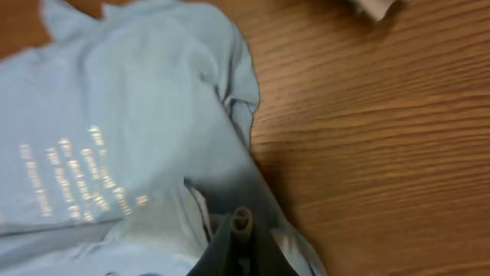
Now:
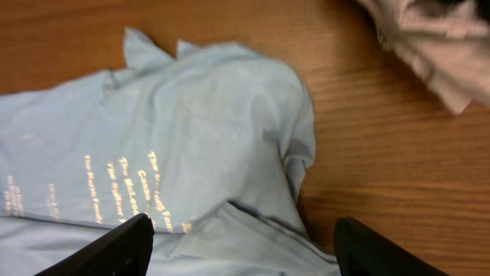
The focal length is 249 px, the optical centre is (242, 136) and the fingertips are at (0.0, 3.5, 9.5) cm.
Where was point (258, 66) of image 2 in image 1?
[184, 11]
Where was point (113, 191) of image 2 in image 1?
[57, 177]
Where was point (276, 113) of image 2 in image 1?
[210, 57]
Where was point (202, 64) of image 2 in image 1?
[128, 20]
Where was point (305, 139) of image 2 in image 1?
[246, 81]
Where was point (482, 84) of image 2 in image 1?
out of view
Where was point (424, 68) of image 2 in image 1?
out of view
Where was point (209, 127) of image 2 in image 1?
[146, 84]
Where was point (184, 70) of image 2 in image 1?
[110, 30]
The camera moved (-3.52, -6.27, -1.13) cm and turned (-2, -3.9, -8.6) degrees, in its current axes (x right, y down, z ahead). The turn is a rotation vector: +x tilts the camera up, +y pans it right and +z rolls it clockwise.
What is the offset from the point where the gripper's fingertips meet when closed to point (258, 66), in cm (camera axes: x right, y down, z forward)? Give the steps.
Same point in image 1: (184, 11)
Lens distortion: small
Without the rotation = (184, 11) rotated by (2, 3.9, 8.6) degrees = (221, -5)
Parallax in y = -5 - 66 = -71 px
Pixels from centre = -5 - 136 = -141 px
Depth = (focal length * move down - pixels from centre * move ahead) / parallax = (249 * (-6.27) - (-141) * (-1.13)) / (-71) = (-1561.23 - 159.33) / (-71) = -1720.56 / (-71) = 24.2 cm
Right of the camera = (x - centre x) * depth / focal length = (258 - 242) * 24.2 / 249 = 1.6 cm
Down from the camera = (y - centre y) * depth / focal length = (66 - 136) * 24.2 / 249 = -6.8 cm
From the fingertips = (right, down, depth) - fingertips = (1.6, -6.8, 24.2) - (0.0, 3.5, 9.5) = (1.6, -10.3, 14.7) cm
Is that point where the fingertips would close? no
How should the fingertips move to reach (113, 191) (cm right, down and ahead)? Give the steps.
Same point in image 1: (57, 177)
Lens distortion: small
Without the rotation = (57, 177) rotated by (2, 3.9, 8.6) degrees = (79, 141)
Parallax in y = 141 - 191 = -50 px
Pixels from centre = 141 - 136 = 5 px
Depth = (focal length * move down - pixels from centre * move ahead) / parallax = (249 * (-6.27) - 5 * (-1.13)) / (-50) = (-1561.23 - (-5.65)) / (-50) = -1555.58 / (-50) = 31.1 cm
Right of the camera = (x - centre x) * depth / focal length = (113 - 242) * 31.1 / 249 = -16.1 cm
Down from the camera = (y - centre y) * depth / focal length = (191 - 136) * 31.1 / 249 = 6.9 cm
From the fingertips = (right, down, depth) - fingertips = (-16.1, 6.9, 31.1) - (0.0, 3.5, 9.5) = (-16.1, 3.4, 21.6) cm
Is that point where the fingertips would close? no
